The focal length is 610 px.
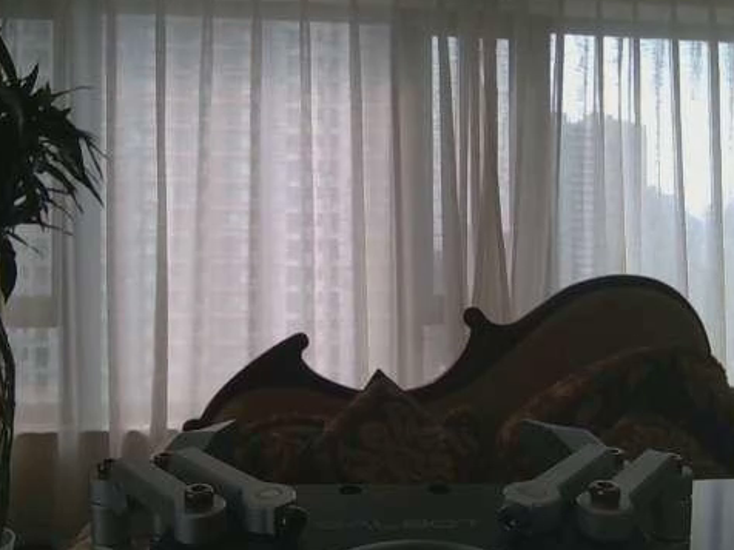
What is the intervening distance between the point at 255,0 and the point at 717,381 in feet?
6.92

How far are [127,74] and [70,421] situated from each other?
1.36 m

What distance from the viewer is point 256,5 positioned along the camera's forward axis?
2412 millimetres

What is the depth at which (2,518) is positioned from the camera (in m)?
1.60

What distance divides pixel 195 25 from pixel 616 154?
5.949ft

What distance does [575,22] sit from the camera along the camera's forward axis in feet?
8.59

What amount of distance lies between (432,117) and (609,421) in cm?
140.8

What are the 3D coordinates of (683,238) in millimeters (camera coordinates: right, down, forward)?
(1347, -157, 2614)

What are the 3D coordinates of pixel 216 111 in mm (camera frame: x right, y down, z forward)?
(-593, -643, 2377)

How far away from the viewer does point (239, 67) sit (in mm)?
2396

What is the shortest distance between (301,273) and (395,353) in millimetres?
496

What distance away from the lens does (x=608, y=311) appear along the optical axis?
6.235 feet

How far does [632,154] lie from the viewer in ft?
8.61

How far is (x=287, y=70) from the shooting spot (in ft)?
7.94

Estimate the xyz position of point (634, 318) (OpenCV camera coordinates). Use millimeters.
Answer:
(826, 134, 1891)

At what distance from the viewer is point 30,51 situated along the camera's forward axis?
2291mm

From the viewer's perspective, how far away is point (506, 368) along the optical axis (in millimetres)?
1872

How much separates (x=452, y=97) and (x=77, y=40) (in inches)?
58.66
